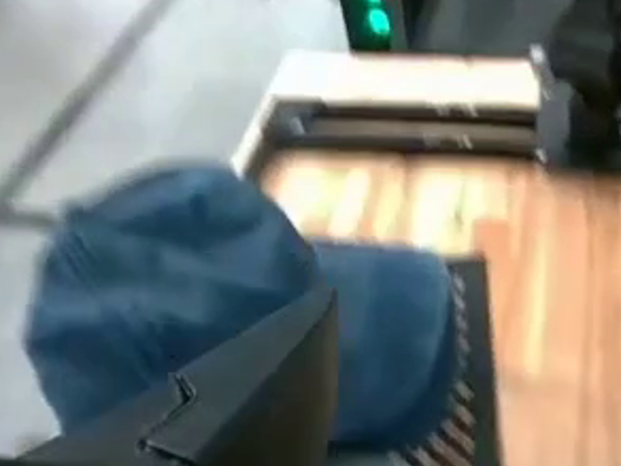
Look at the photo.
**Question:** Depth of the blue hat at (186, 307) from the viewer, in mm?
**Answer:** 376 millimeters

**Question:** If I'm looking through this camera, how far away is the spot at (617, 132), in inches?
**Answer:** 27.2 inches

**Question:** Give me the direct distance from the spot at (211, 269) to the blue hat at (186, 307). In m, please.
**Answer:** 0.027 meters

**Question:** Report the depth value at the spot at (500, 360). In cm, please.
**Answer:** 58.4 centimeters

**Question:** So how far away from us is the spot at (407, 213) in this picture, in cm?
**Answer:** 72.6 centimeters

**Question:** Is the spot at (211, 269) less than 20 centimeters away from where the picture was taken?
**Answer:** nope

